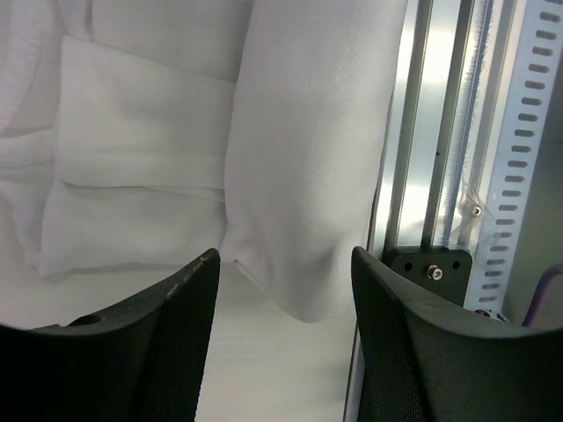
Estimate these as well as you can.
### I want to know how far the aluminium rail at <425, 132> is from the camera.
It's roughly 229 millimetres from the lens.

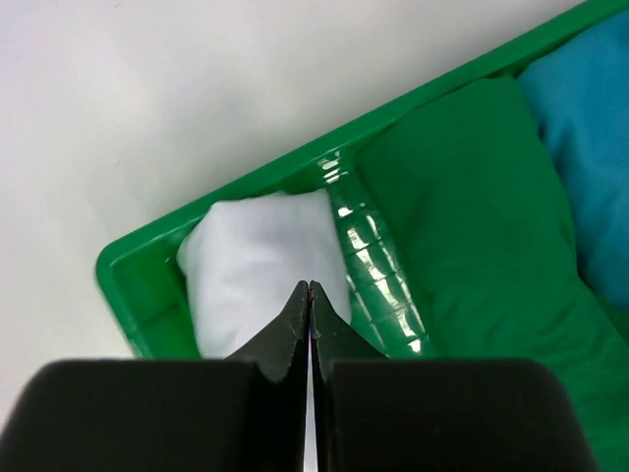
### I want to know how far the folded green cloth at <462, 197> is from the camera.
It's roughly 213 millimetres from the lens.

